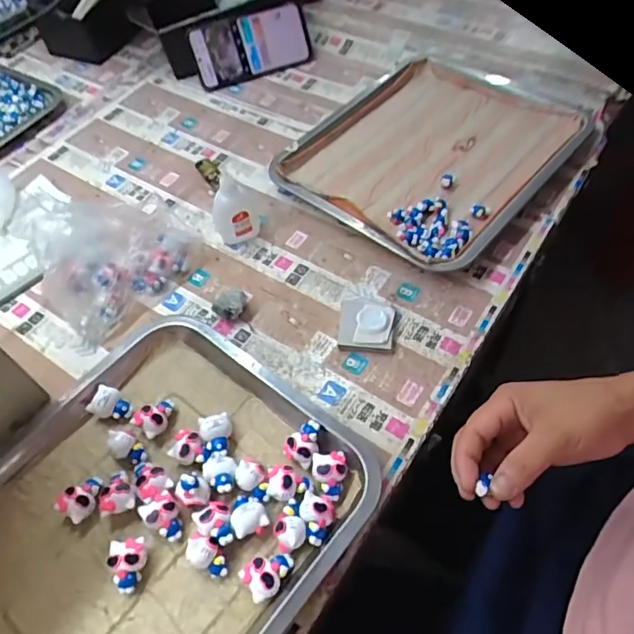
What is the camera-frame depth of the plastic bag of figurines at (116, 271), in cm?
53.2
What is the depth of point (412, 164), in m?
0.629
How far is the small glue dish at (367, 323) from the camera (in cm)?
50.8
